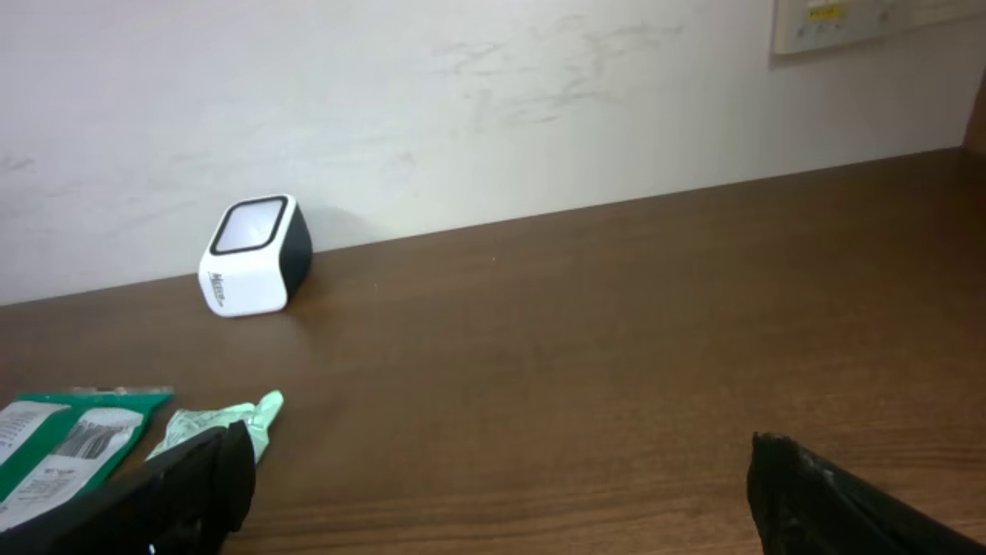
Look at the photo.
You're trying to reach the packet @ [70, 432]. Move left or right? left
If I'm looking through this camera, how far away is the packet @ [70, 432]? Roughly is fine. 369 mm
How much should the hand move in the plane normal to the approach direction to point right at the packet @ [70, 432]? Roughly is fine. left by 313 mm and down by 188 mm
